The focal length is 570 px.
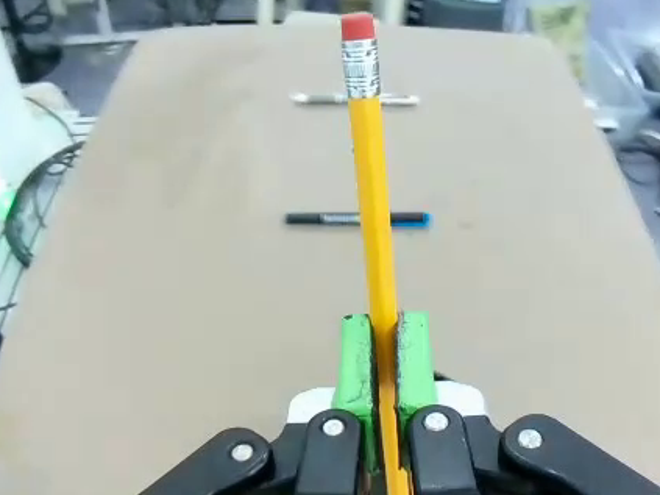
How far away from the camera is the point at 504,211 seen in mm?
519

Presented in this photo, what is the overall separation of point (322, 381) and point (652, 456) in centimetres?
25.9

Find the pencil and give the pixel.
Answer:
[372,199]

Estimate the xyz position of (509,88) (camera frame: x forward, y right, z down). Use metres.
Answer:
(0.650, 0.218, -0.195)

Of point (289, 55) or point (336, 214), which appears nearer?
point (336, 214)

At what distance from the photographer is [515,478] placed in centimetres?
8.9

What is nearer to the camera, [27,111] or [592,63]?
[27,111]

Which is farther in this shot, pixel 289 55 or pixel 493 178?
pixel 289 55

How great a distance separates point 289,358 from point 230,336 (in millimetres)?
51

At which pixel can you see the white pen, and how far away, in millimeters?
(319, 99), 624 millimeters

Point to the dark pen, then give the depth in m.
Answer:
(334, 219), 0.507 m

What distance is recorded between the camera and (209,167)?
56.0cm

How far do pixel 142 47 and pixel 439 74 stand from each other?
40.3cm

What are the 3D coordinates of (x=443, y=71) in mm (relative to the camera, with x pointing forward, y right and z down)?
(672, 140, -220)

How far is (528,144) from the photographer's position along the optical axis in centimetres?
58.3

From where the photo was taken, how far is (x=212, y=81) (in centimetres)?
65.9

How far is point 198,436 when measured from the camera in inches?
15.10

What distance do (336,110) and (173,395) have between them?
1.187ft

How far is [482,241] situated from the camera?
19.56 inches

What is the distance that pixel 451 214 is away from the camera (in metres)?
0.517
